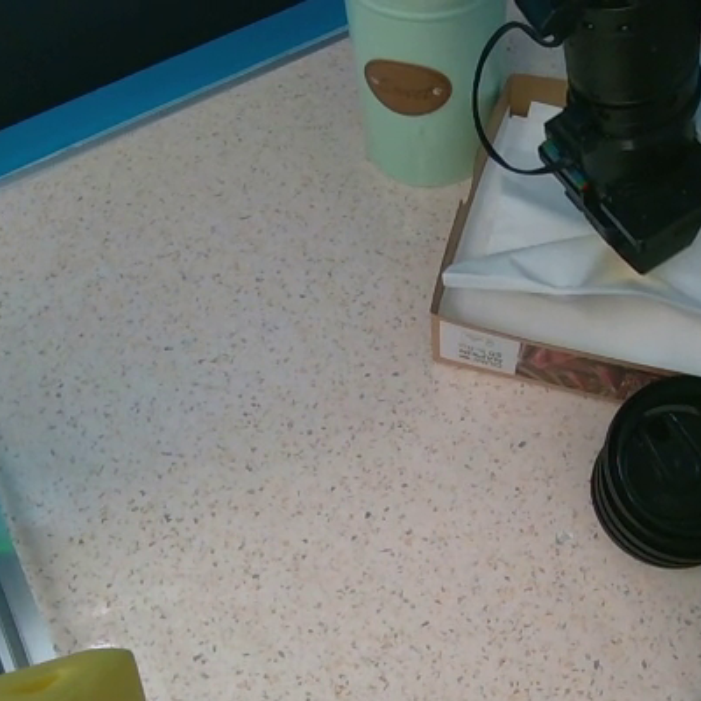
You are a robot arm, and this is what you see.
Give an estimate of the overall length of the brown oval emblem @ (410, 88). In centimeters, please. I make the brown oval emblem @ (410, 88) about 5.6 cm.
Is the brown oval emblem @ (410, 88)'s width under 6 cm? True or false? True.
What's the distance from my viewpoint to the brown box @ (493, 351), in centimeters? I'd estimate 42.1 cm.
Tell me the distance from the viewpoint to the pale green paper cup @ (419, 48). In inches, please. Its depth is about 16.4 in.
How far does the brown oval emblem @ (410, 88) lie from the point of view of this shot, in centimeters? It's about 44.2 cm away.
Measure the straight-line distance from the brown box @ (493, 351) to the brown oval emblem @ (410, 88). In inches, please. ~7.2 in
